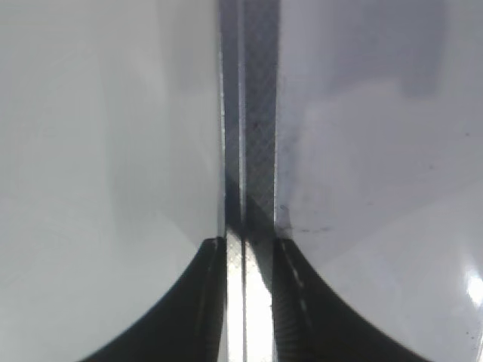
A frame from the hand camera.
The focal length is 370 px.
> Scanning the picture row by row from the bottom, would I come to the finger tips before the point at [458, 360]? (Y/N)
N
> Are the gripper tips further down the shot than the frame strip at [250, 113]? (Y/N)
Y
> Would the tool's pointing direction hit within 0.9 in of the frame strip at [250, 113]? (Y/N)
N
